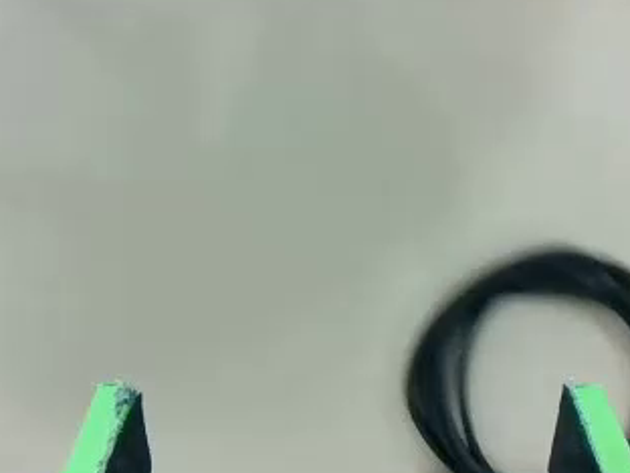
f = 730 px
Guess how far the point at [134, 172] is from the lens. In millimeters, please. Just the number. 374
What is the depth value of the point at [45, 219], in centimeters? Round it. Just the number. 36
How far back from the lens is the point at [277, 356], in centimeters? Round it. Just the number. 34
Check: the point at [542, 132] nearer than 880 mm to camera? Yes
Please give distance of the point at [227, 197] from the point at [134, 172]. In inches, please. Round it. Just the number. 2
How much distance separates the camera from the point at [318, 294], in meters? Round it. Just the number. 0.35
